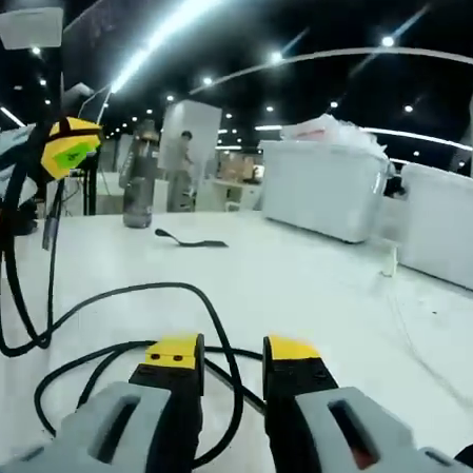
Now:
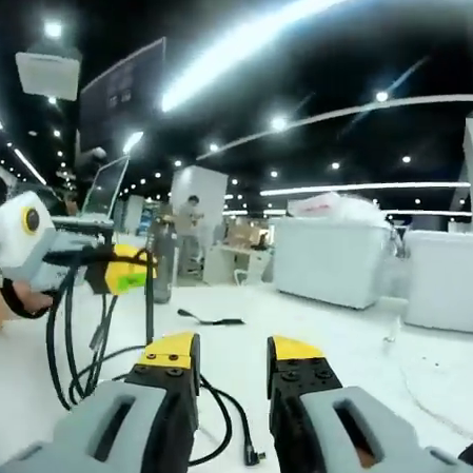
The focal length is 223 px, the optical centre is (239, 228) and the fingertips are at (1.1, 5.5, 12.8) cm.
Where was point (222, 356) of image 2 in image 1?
[199, 277]
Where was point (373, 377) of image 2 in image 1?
[365, 316]
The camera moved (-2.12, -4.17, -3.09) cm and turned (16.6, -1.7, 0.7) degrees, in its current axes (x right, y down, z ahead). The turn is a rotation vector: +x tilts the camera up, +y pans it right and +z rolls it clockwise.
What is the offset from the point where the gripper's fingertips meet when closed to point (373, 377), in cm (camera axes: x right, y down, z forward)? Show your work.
In image 1: (365, 316)
Lens distortion: too large to triangulate
Depth ≈ 21.8 cm
Right of the camera ≈ 18.9 cm
Down from the camera ≈ 21.1 cm
From the fingertips = (right, down, depth) − fingertips = (18.9, 21.1, 21.8) − (1.1, 5.5, 12.8) = (17.8, 15.6, 9.0) cm
Between the fingers? no
